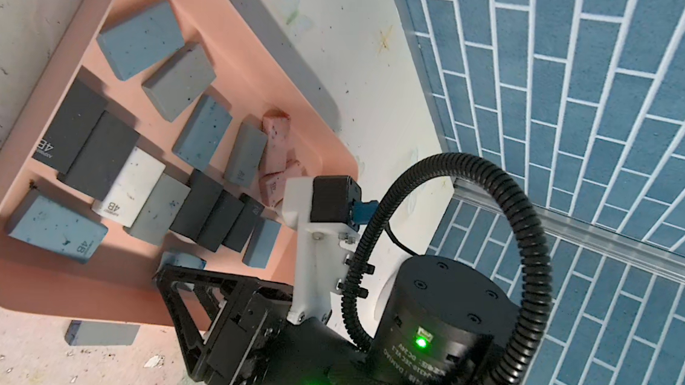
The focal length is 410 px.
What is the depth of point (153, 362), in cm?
33.5
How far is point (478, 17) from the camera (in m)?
0.453
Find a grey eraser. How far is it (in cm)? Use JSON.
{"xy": [251, 137], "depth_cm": 31.8}
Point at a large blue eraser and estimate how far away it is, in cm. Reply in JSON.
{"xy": [142, 40], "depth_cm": 22.9}
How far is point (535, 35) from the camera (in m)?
0.434
